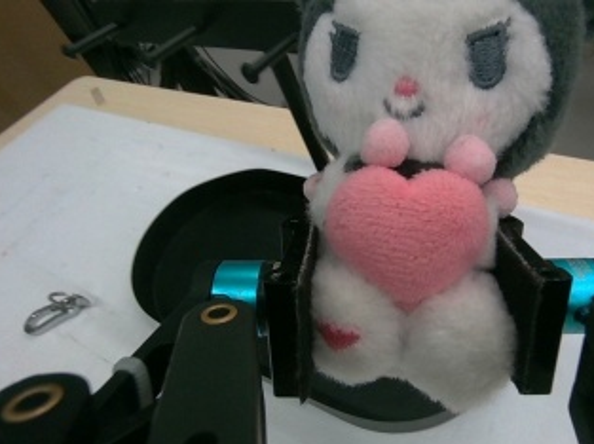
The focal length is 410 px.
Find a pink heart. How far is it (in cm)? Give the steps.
Location: (407, 226)
Endpoints: (351, 173), (465, 270)
Span in pixels = sqrt((465 - 351)^2 + (270 - 173)^2) = 150 px
Real span: about 3.0 cm
Depth = focal length * real span / span in pixels = 410 * 3.0 / 150 = 8.2 cm
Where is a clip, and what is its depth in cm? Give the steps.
Location: (54, 314)
Endpoints: (26, 324), (78, 296)
Span in pixels = sqrt((78 - 26)^2 + (324 - 296)^2) = 59 px
Real span: about 5.0 cm
Depth = focal length * real span / span in pixels = 410 * 5.0 / 59 = 34.7 cm
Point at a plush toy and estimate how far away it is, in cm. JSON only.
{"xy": [437, 78], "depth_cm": 8.0}
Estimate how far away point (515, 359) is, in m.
0.084
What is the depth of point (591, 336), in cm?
7.0
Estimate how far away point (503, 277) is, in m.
0.088
